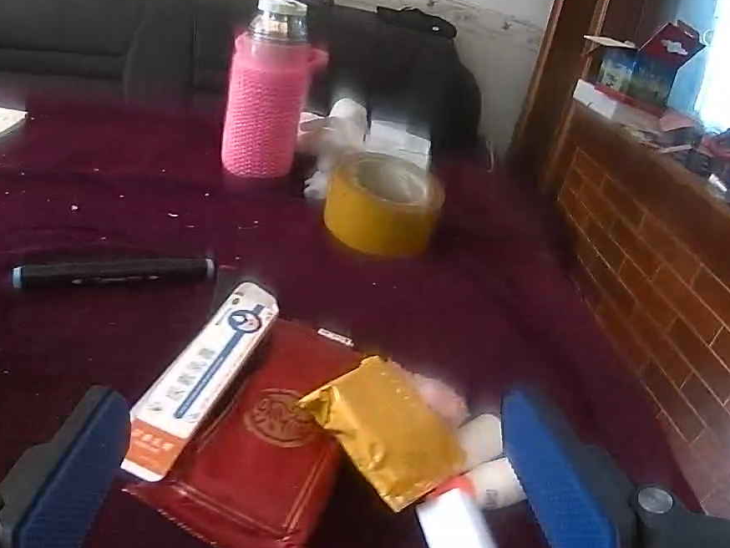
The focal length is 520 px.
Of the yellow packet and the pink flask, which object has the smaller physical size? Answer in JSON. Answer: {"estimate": "yellow packet"}
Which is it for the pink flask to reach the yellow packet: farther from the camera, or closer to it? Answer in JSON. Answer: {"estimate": "closer"}
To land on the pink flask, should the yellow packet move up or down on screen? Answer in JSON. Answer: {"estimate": "up"}
